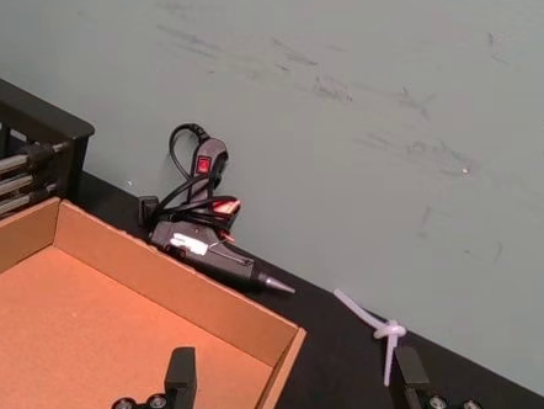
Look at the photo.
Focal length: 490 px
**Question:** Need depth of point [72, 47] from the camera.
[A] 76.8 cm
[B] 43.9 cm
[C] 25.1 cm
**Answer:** B

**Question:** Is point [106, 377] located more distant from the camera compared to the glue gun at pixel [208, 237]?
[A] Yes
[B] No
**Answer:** B

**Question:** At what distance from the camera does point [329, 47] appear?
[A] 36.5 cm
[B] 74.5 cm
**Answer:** A

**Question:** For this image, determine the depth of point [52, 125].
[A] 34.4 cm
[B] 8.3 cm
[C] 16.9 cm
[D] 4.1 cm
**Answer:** A

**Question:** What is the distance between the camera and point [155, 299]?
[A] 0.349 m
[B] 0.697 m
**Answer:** A

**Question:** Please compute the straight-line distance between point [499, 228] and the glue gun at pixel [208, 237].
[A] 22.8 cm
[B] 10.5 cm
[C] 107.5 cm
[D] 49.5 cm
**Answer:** A

